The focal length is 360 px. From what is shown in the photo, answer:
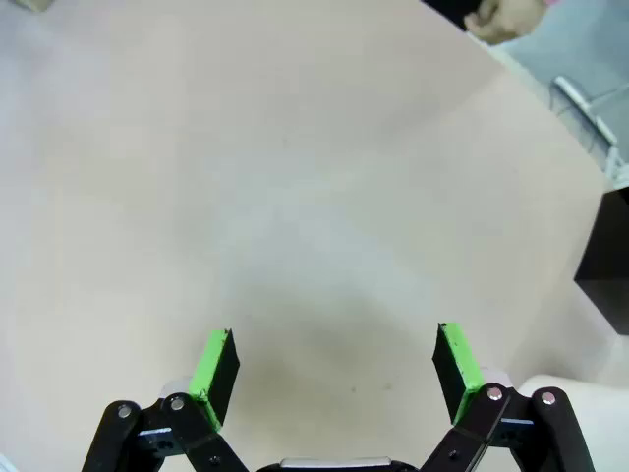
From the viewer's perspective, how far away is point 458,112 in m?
0.279

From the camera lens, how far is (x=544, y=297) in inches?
10.78

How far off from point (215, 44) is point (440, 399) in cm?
34.4

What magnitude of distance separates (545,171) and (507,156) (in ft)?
0.160

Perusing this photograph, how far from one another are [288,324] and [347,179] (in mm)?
113

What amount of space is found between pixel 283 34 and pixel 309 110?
0.256 ft

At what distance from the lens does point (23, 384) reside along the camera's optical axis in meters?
0.214

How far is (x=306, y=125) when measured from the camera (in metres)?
0.262

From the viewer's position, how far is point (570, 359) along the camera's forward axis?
0.895ft

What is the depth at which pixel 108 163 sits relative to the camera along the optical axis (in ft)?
0.791

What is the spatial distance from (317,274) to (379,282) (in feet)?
0.151

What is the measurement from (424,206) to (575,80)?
1.722m

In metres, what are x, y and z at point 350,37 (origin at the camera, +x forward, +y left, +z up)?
(0.274, -0.031, 0.179)

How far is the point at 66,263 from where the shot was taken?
0.230 m

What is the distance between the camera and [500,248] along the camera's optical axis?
0.893 feet

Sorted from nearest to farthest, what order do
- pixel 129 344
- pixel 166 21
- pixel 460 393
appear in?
1. pixel 460 393
2. pixel 129 344
3. pixel 166 21

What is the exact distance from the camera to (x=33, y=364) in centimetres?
21.8

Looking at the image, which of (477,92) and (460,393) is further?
(477,92)

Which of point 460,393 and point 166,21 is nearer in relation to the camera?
point 460,393

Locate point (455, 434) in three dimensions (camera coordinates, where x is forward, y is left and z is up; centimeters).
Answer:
(7.5, -3.5, -4.7)

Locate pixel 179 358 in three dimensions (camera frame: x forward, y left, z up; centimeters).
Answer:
(23.5, 9.7, -8.2)

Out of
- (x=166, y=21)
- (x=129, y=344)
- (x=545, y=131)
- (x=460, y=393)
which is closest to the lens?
(x=460, y=393)
